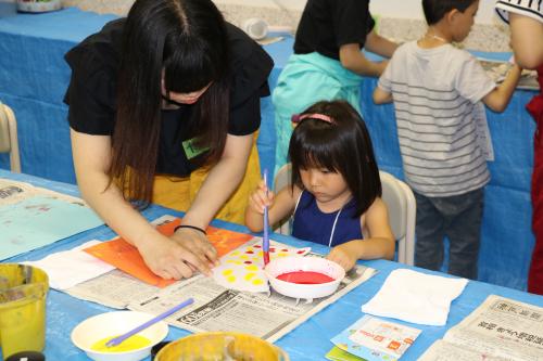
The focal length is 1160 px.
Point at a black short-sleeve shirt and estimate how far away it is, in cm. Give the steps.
Pixel: (175, 123)
Endpoints: (68, 88), (268, 94)
Apparent span = √((268 - 68)² + (94 - 88)²) = 200 px
Actual span ≈ 38.4 cm
Distance from the camera = focal length · actual span / apparent span = 1160 · 38.4 / 200 = 222.7 cm
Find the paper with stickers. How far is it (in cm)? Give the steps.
Pixel: (251, 266)
Endpoints: (215, 280), (310, 247)
Apparent span = √((310 - 215)² + (280 - 247)²) = 101 px
Actual span ≈ 18.6 cm
Distance from the camera = focal length · actual span / apparent span = 1160 · 18.6 / 101 = 213.6 cm
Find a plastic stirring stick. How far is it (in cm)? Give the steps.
Pixel: (266, 224)
Endpoints: (265, 265), (266, 169)
Apparent span = √((266 - 265)² + (265 - 169)²) = 96 px
Actual span ≈ 17.9 cm
Distance from the camera = focal length · actual span / apparent span = 1160 · 17.9 / 96 = 216.3 cm
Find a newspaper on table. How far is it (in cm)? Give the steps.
Pixel: (214, 303)
Endpoints: (68, 292), (370, 276)
Apparent span = √((370 - 68)² + (292 - 276)²) = 302 px
Actual span ≈ 52.6 cm
Distance from the camera = focal length · actual span / apparent span = 1160 · 52.6 / 302 = 202.0 cm
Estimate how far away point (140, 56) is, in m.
2.046
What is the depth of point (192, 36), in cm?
200.0
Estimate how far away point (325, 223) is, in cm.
249.8
